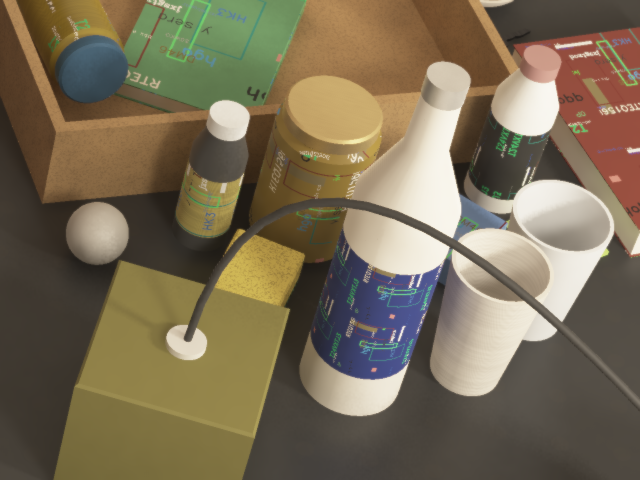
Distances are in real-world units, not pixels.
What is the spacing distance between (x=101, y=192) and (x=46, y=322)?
5.65 inches

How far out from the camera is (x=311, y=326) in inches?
75.88

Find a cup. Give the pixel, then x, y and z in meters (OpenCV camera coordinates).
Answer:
(486, 310), at (0.120, 0.051, 1.892)

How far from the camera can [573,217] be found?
2010 millimetres

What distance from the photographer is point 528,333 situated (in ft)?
6.619

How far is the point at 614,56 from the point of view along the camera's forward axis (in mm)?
2249

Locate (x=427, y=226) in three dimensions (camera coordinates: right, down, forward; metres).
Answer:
(0.069, -0.009, 1.703)

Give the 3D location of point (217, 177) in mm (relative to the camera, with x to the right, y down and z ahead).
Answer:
(-76, -47, 1962)

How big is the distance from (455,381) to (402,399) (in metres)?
0.042

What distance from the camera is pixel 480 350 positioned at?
6.319 feet

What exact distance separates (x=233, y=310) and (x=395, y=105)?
312 mm

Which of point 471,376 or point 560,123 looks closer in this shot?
point 471,376

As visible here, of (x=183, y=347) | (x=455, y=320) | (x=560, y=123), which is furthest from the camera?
(x=560, y=123)

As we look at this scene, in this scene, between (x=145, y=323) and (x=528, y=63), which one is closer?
(x=145, y=323)

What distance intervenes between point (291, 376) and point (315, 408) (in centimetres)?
3.4

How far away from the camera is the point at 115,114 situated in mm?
2101

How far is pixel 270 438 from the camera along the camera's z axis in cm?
189.6

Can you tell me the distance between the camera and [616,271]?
2101 mm
